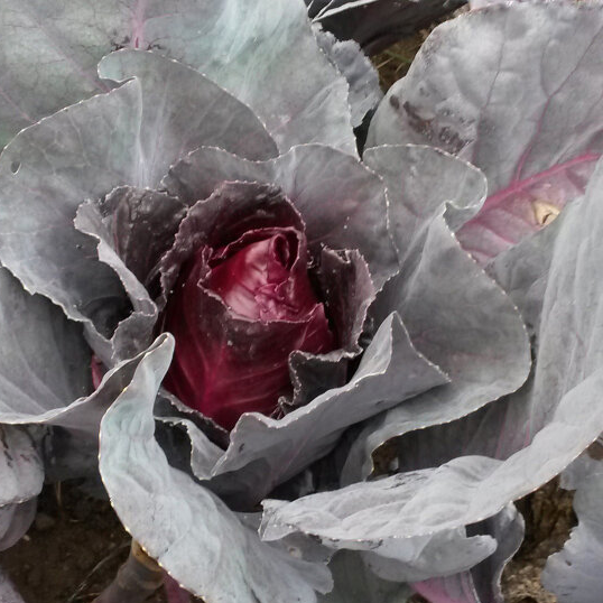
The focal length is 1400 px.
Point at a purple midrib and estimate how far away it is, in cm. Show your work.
Location: (535, 179)
Endpoints: (478, 215), (594, 152)
Size in pixels = √((594 - 478)² + (215 - 152)²) = 132 px
Actual size ≈ 9.5 cm
Distance from the camera = focal length · actual size / size in pixels = 1400 · 9.5 / 132 = 100.8 cm
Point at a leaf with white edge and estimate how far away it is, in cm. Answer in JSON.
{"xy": [196, 521], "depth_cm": 79.9}
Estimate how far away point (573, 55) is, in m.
0.930
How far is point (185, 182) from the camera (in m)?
0.882
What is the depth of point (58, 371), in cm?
90.5
